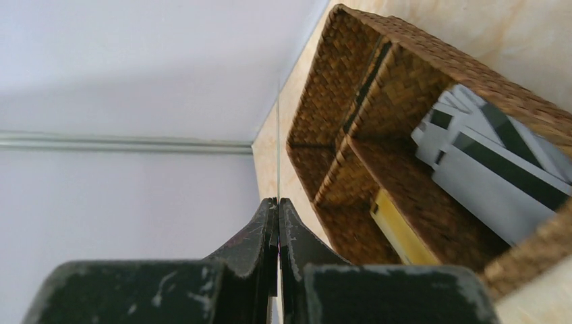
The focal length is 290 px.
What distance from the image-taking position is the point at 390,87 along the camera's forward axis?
0.242 metres

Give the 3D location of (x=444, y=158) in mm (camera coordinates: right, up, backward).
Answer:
(135, 5, -247)

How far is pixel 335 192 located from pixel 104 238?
0.539 meters

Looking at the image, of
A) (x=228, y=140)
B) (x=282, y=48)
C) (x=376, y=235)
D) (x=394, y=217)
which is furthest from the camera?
(x=228, y=140)

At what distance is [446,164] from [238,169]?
2.033 feet

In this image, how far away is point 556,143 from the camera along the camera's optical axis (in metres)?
0.131

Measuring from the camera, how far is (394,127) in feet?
0.917

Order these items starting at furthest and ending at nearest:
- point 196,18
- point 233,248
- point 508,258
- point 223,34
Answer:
point 223,34 > point 196,18 > point 508,258 > point 233,248

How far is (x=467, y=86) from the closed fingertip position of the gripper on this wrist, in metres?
0.128

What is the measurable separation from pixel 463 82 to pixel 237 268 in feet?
0.554

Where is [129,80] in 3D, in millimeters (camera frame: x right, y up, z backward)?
(-299, 159, -553)

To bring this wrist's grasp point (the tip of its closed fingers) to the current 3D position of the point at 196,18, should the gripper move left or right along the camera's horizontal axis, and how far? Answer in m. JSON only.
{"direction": "left", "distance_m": 0.140}

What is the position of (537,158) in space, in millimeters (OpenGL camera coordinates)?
(162, 4, -185)

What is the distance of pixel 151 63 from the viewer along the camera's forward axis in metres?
0.526

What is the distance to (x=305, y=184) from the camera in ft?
1.148

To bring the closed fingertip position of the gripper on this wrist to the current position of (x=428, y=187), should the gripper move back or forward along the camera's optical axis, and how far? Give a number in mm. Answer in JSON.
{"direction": "forward", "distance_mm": 95}

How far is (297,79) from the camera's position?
54.5cm

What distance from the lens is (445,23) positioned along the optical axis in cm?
26.6

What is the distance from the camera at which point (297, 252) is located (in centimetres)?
8.0

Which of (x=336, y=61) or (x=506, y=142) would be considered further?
(x=336, y=61)

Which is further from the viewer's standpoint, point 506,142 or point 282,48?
point 282,48

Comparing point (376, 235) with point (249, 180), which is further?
point (249, 180)

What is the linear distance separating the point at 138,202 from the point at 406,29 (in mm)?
642

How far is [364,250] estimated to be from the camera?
298mm

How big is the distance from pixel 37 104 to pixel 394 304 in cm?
74.9

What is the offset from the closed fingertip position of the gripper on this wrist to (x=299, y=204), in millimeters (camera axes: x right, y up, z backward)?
(29, -53, -376)

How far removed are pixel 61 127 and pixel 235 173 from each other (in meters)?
0.406
